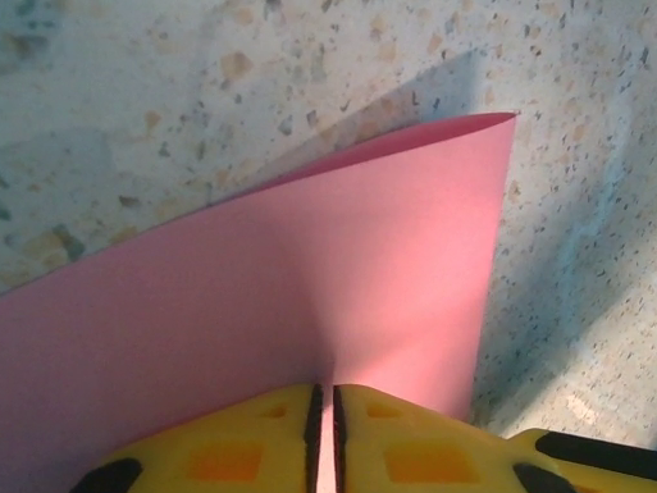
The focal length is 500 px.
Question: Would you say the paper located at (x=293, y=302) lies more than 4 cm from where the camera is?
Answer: yes

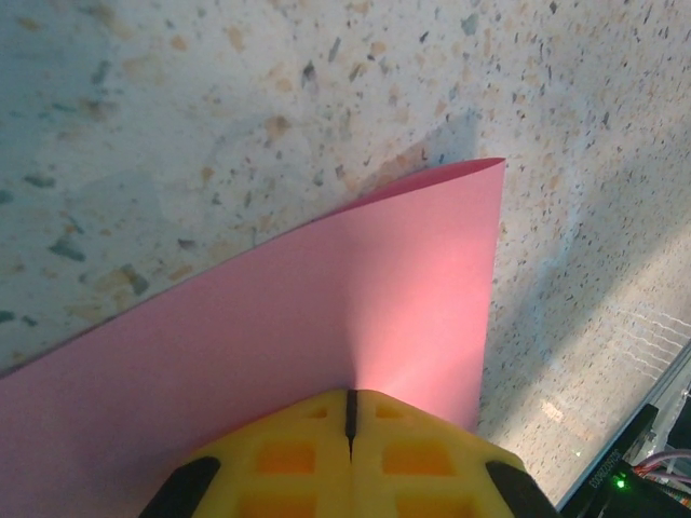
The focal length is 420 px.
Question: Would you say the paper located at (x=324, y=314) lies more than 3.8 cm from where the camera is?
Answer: yes

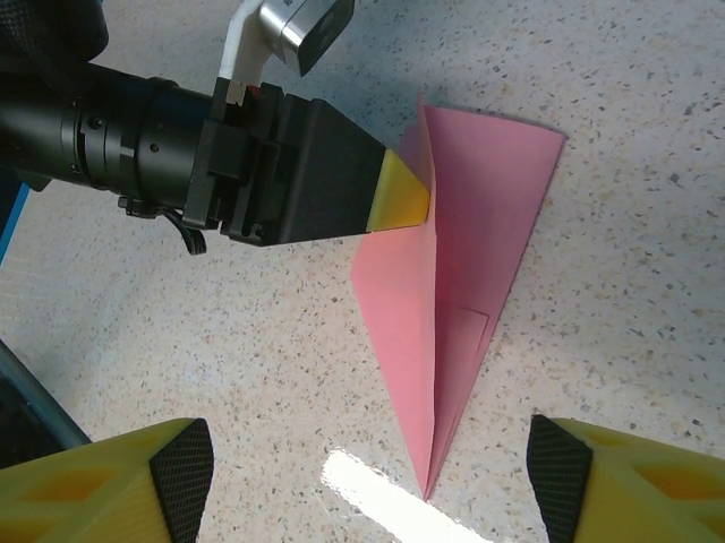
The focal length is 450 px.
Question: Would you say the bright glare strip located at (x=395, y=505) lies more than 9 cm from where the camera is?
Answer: yes

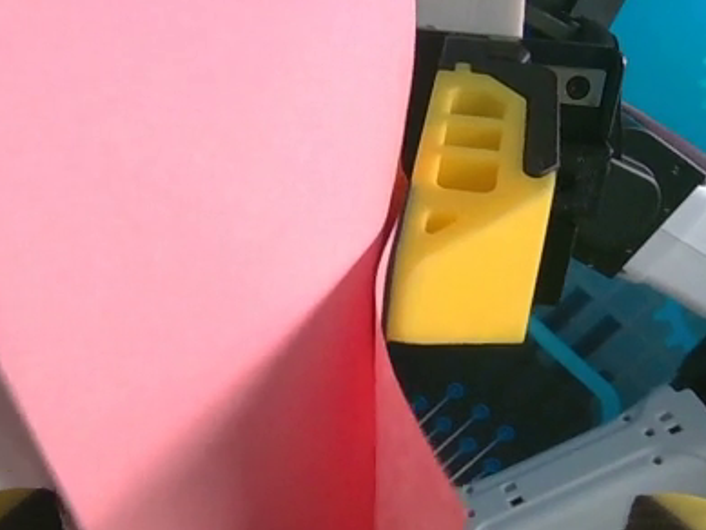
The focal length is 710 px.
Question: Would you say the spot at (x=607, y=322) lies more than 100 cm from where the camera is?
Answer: no

